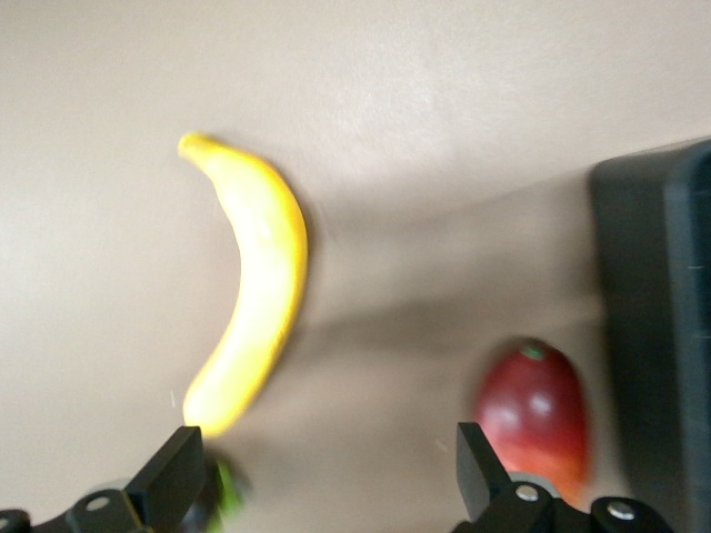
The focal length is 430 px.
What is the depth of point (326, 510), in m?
0.316
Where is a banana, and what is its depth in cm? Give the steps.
Position in the image: (262, 289)
Endpoints: (242, 151), (246, 408)
Size in pixels = √((246 − 242)² + (408 − 151)²) = 257 px
True size ≈ 15.5 cm
Distance from the camera = focal length × true size ÷ size in pixels = 430 × 15.5 ÷ 257 = 25.9 cm
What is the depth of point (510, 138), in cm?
23.8
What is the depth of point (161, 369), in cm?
30.1
